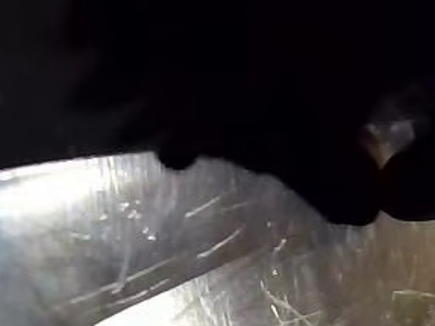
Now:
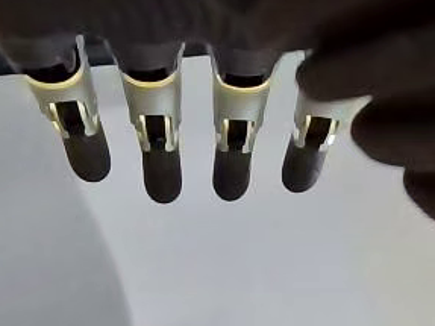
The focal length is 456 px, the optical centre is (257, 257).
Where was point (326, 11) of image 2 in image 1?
on the gripper
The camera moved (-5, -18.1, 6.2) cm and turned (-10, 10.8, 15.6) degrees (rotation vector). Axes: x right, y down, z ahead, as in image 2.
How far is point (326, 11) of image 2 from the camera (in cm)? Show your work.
Same point in image 1: it moves with the camera, so can't triangulate
Estimated depth ≈ 6.0 cm
